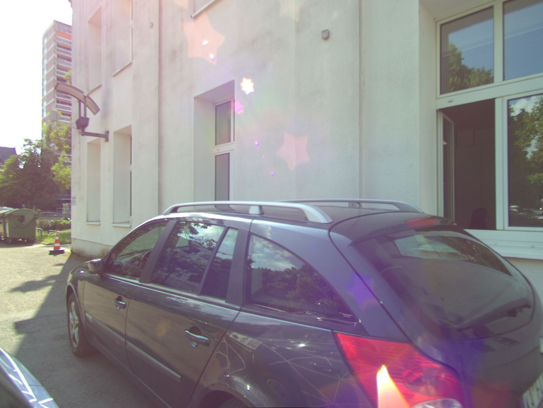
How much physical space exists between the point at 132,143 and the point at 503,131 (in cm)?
741

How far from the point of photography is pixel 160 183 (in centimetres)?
696

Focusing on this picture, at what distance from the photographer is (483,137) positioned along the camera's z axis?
9.17 feet

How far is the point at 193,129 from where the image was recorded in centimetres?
594

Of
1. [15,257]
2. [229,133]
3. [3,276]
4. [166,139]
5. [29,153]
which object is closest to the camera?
[229,133]

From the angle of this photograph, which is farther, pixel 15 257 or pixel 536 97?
pixel 15 257

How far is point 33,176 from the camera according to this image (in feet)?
188

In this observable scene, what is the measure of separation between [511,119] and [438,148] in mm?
576

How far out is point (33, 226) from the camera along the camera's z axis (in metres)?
13.7

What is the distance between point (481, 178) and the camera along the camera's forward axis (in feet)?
9.29

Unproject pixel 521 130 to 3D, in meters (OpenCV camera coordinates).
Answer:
(1.97, -0.56, 2.59)

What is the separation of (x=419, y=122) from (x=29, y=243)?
1531cm

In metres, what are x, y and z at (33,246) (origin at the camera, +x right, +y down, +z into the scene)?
(-10.86, 1.89, 15.99)

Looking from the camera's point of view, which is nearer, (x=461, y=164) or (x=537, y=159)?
(x=537, y=159)

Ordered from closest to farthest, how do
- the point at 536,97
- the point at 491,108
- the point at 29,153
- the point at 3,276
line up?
1. the point at 536,97
2. the point at 491,108
3. the point at 3,276
4. the point at 29,153

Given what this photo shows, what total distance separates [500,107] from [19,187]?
62.1m

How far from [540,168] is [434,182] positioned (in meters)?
0.78

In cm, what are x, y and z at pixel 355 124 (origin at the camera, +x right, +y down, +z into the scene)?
(93, -84, 370)

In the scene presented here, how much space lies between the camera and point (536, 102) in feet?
8.27

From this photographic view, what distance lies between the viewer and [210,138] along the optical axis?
573cm

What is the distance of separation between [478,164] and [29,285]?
8.17 metres

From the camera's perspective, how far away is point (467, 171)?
113 inches

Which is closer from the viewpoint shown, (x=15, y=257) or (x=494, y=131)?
(x=494, y=131)
